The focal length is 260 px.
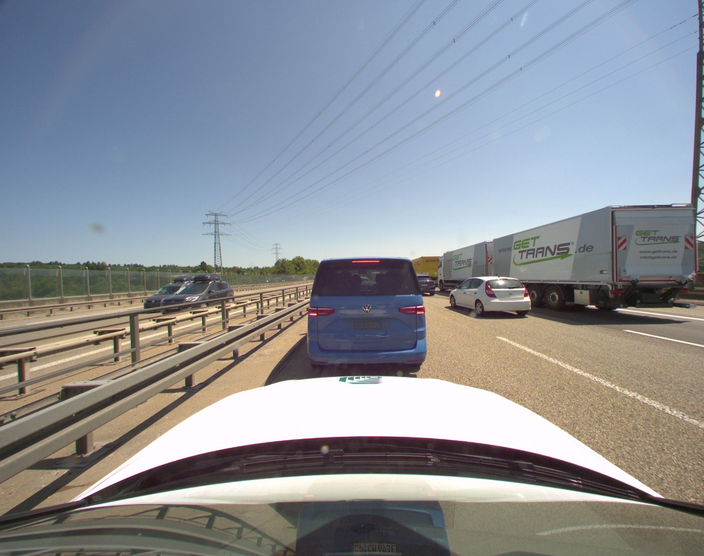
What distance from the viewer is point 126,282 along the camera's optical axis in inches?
1070

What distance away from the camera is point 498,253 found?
51.2ft

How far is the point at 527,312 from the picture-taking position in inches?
379

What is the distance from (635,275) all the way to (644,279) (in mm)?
495

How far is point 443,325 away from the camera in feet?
26.1

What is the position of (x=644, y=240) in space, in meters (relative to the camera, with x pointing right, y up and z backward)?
(8.97, 1.10, -8.23)

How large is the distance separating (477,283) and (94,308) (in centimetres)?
3076

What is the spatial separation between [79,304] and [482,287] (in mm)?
29183

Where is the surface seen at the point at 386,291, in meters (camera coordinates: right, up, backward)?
(0.45, -0.23, -3.93)

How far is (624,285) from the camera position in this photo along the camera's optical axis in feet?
27.8

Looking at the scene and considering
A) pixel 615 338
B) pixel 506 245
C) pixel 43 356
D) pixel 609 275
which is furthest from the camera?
pixel 506 245

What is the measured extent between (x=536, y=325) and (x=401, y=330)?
6080 mm

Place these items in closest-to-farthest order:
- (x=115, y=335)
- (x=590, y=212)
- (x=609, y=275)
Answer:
1. (x=115, y=335)
2. (x=609, y=275)
3. (x=590, y=212)

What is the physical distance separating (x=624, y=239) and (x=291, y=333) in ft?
34.4

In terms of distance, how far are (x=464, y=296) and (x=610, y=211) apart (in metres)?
5.34

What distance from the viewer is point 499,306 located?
9.30 metres

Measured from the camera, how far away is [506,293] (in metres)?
9.38

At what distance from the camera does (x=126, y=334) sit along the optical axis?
4.91 meters

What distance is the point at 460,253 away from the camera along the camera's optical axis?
20.7 metres

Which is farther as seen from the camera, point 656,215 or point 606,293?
point 606,293

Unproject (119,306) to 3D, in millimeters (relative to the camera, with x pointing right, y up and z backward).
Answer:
(-21741, -2758, -24075)

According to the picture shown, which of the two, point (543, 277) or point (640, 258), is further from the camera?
point (543, 277)

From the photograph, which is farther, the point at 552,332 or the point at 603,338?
the point at 552,332
